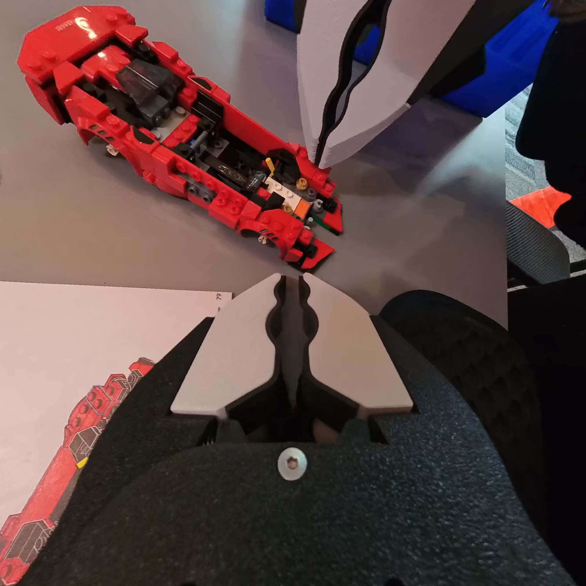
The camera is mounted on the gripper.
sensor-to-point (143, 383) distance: 71 millimeters
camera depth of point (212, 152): 152 millimeters
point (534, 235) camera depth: 317 millimeters
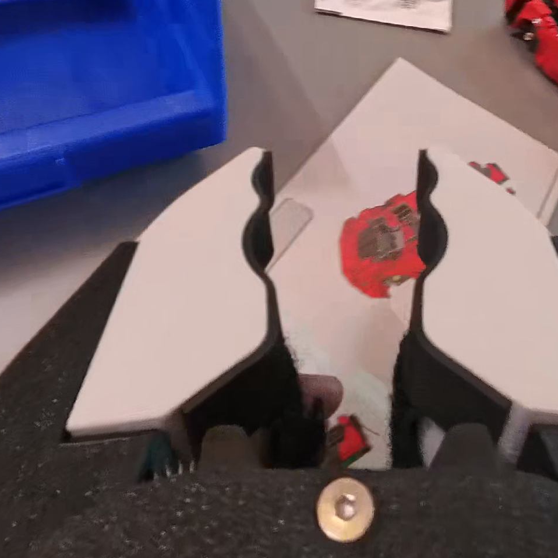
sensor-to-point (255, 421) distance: 83 millimeters
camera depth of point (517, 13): 281 millimeters
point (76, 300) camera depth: 89 millimeters
